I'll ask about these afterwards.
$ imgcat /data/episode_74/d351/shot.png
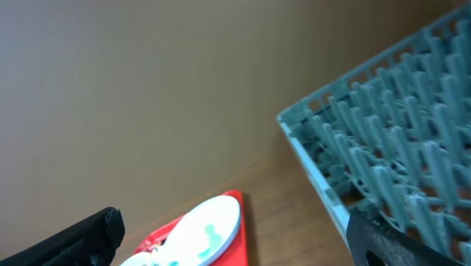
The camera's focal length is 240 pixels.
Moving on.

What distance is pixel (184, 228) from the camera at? 21 inches
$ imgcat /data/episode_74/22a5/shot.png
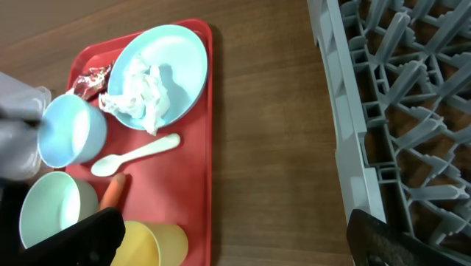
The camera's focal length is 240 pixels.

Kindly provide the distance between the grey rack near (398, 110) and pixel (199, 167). 10 inches
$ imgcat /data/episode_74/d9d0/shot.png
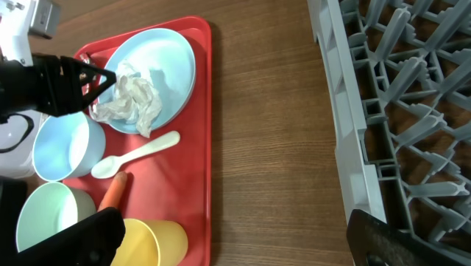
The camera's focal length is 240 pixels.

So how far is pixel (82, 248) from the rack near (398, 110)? 13 inches
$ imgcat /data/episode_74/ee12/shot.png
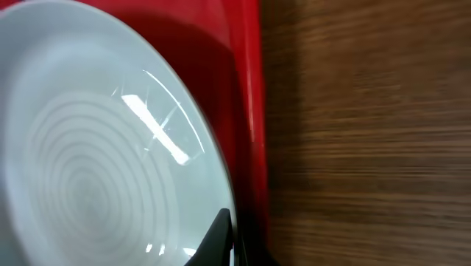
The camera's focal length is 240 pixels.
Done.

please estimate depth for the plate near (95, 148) 5 inches
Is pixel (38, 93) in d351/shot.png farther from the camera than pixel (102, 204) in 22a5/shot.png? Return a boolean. true
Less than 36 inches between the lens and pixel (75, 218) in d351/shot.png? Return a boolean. true
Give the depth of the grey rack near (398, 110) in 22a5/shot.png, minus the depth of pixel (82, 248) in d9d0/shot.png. 8 inches
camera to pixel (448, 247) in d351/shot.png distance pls 9 inches
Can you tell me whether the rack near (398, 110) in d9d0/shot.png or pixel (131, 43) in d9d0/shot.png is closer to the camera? the rack near (398, 110) in d9d0/shot.png
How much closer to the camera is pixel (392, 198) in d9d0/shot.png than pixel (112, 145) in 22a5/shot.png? 6 inches
